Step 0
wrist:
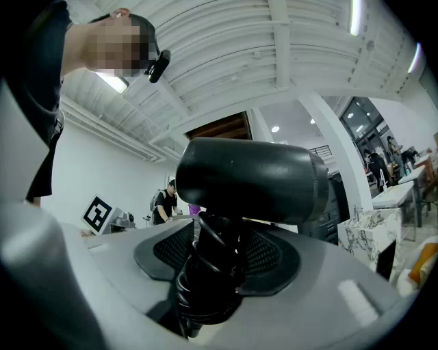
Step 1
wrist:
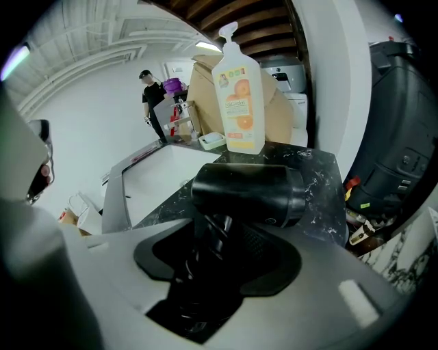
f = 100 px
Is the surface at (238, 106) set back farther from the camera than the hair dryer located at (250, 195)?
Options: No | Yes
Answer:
Yes
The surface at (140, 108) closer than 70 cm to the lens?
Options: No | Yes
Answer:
No
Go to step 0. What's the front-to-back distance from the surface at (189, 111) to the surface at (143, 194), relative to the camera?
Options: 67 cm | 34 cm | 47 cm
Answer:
47 cm
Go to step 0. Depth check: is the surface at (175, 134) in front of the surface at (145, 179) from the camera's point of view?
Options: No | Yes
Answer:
Yes
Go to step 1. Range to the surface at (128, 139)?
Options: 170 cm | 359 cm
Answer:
170 cm
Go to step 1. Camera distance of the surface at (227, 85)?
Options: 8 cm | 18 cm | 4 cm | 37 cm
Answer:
18 cm
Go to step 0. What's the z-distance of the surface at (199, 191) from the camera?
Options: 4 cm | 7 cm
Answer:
7 cm
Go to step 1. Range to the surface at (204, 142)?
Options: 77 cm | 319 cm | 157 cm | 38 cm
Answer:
38 cm
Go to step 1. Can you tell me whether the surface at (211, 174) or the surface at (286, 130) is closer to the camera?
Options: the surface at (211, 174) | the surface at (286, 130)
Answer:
the surface at (211, 174)
